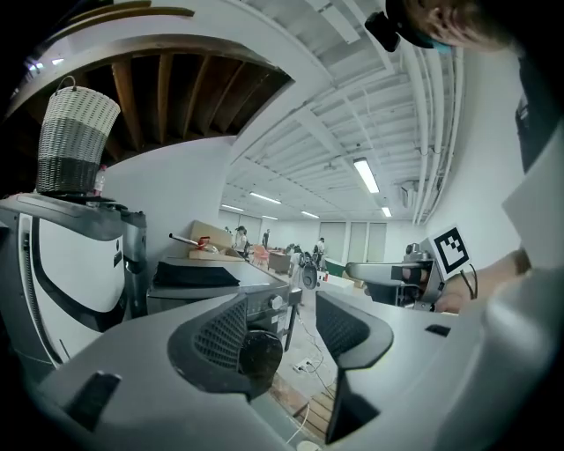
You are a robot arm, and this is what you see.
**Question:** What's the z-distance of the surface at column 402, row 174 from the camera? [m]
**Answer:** 2.02

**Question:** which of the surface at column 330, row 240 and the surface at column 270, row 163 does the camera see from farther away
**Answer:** surface at column 330, row 240

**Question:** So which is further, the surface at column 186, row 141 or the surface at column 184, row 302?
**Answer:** surface at column 186, row 141

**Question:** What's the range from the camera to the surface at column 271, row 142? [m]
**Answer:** 2.01

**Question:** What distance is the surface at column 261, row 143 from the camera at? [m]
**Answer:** 2.07

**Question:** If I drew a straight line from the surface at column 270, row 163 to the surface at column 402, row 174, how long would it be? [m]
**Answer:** 2.74

